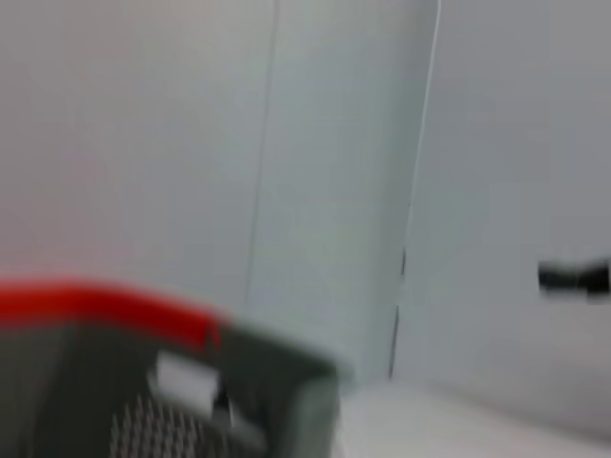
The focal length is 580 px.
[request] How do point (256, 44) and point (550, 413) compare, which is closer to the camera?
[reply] point (256, 44)
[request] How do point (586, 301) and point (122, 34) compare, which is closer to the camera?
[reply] point (122, 34)
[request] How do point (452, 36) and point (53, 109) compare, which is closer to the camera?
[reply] point (53, 109)
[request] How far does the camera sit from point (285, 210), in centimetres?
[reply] 67.1
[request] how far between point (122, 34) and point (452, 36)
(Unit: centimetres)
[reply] 63.3
